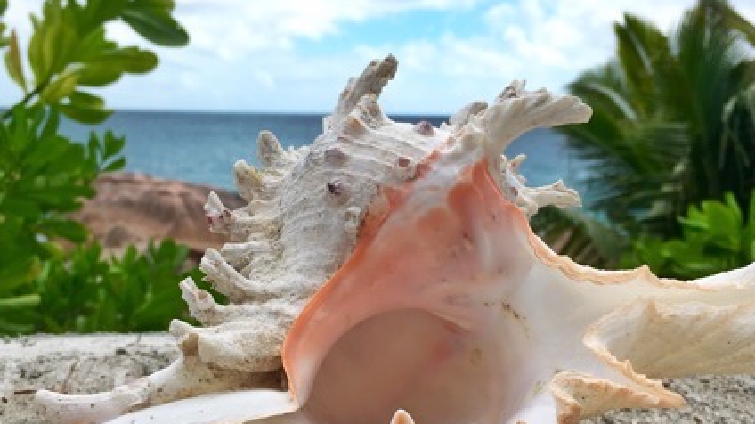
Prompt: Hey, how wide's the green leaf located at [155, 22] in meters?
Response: 0.05 meters

